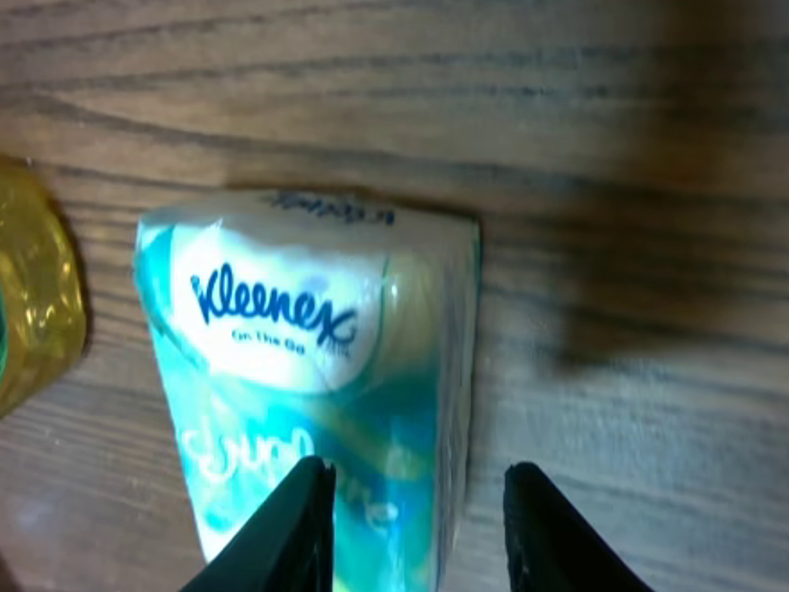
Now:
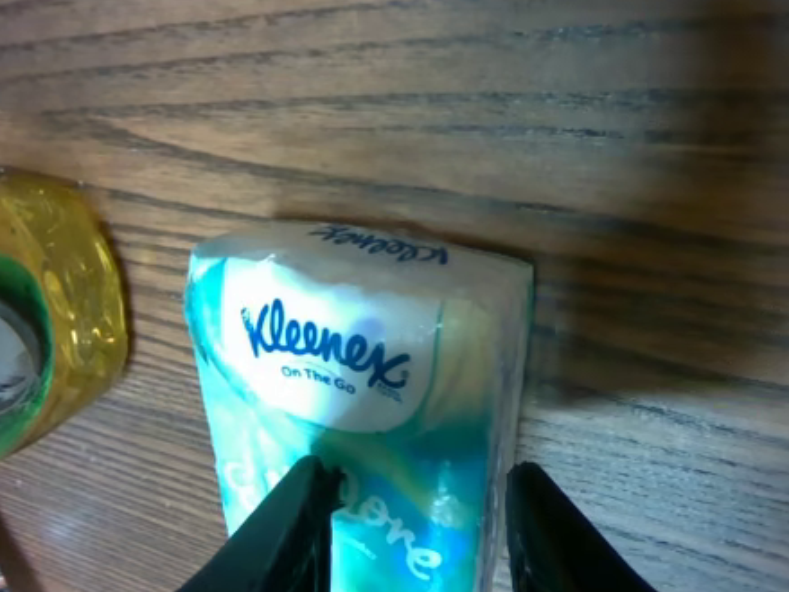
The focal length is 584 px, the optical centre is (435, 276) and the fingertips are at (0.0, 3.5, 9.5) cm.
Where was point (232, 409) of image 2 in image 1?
[186, 377]
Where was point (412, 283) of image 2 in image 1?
[357, 242]
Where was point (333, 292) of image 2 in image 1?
[280, 254]
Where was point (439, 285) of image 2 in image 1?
[384, 243]
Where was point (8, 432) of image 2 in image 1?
out of view
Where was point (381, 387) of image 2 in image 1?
[330, 345]
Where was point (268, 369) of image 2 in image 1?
[219, 335]
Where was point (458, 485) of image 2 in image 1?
[410, 438]
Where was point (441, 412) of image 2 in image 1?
[389, 367]
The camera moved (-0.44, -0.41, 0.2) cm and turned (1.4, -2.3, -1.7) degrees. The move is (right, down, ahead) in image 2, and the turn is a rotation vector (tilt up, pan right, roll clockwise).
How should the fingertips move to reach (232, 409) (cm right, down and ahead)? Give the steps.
Same point in image 1: (186, 377)
Lens distortion: small
Without the rotation = (186, 377) rotated by (-1.4, 2.3, 1.7) degrees = (209, 383)
Shift in y = 383 − 409 = -26 px
Pixels from centre = 383 − 276 = 107 px
Depth = (focal length × move down − pixels from centre × move ahead) ÷ shift = (584 × (-0.41) − 107 × 0.2) ÷ (-26) = (-239.44 − 21.4) ÷ (-26) = -260.84 ÷ (-26) = 10.0 cm
Right of the camera = (x − centre x) × depth ÷ focal length = (232 − 435) × 10.0 ÷ 584 = -3.5 cm
Down from the camera = (y − centre y) × depth ÷ focal length = (409 − 276) × 10.0 ÷ 584 = 2.3 cm
Offset = (right, down, depth) − fingertips = (-3.5, 2.3, 10.0) − (0.0, 3.5, 9.5) = (-3.5, -1.2, 0.5) cm
If I closed now, would that point be between the fingertips? maybe
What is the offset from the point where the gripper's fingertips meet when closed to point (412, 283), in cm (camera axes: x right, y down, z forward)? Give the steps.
Same point in image 1: (357, 242)
Lens distortion: small
Without the rotation = (357, 242) rotated by (-1.4, 2.3, 1.7) degrees = (382, 254)
Shift in x = 382 − 412 = -30 px
Pixels from centre = 382 − 435 = -53 px
Depth = (focal length × move right − pixels from centre × move ahead) ÷ shift = (584 × (-0.44) − (-53) × 0.2) ÷ (-30) = (-256.96 − (-10.6)) ÷ (-30) = -246.36 ÷ (-30) = 8.2 cm
Right of the camera = (x − centre x) × depth ÷ focal length = (412 − 435) × 8.2 ÷ 584 = -0.3 cm
Down from the camera = (y − centre y) × depth ÷ focal length = (283 − 276) × 8.2 ÷ 584 = 0.1 cm
Offset = (right, down, depth) − fingertips = (-0.3, 0.1, 8.2) − (0.0, 3.5, 9.5) = (-0.3, -3.4, -1.3) cm
If I closed now, would that point be between the fingertips? no
